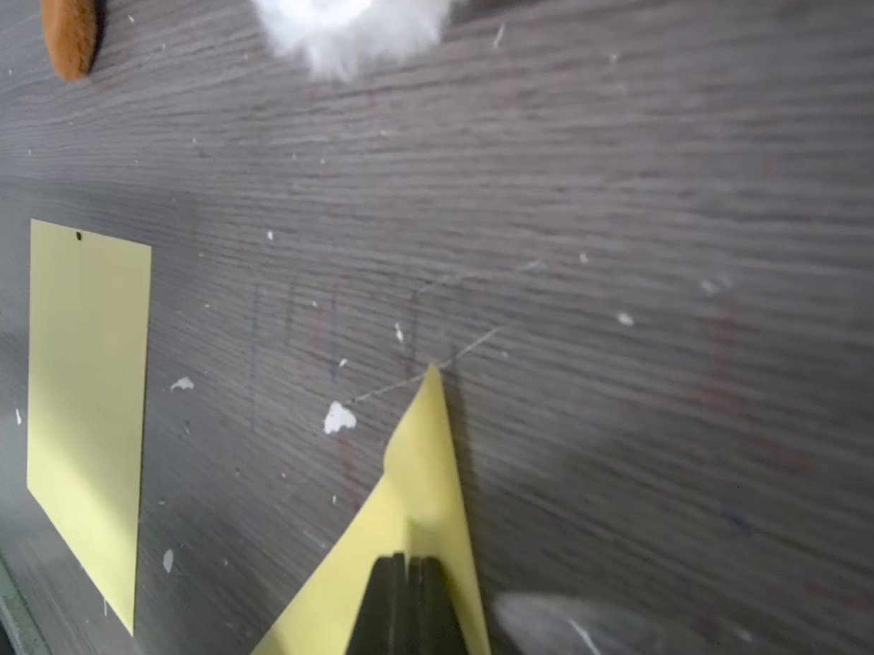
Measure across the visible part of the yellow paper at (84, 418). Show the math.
Real span ≈ 14.4 cm
Endpoints: (79, 561), (91, 233)
Span in the image = √((91 − 79)² + (561 − 233)²) = 328 px
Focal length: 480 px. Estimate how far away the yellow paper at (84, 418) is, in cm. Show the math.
Depth = focal length × real span ÷ span in the image = 480 × 14.4 ÷ 328 = 21.1 cm
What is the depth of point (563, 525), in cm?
8.0
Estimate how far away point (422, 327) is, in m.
0.097
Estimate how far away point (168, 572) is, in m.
0.170
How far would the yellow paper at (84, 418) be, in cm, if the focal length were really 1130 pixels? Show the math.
Depth = focal length × real span ÷ span in the image = 1130 × 14.4 ÷ 328 = 49.6 cm
